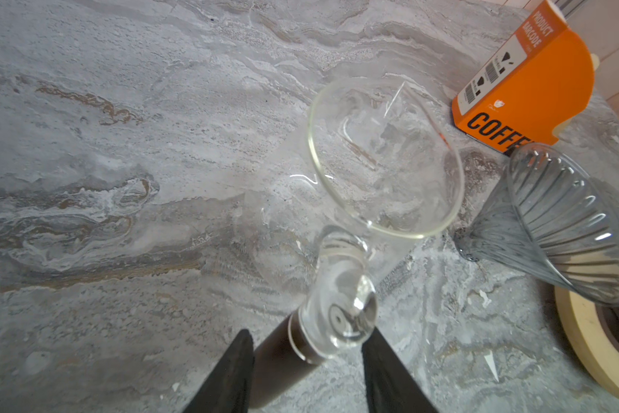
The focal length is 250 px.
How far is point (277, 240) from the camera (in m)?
0.192
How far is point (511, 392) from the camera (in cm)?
20.1
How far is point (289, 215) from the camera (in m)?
0.202
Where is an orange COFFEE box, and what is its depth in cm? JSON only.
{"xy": [526, 95], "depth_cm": 25.5}
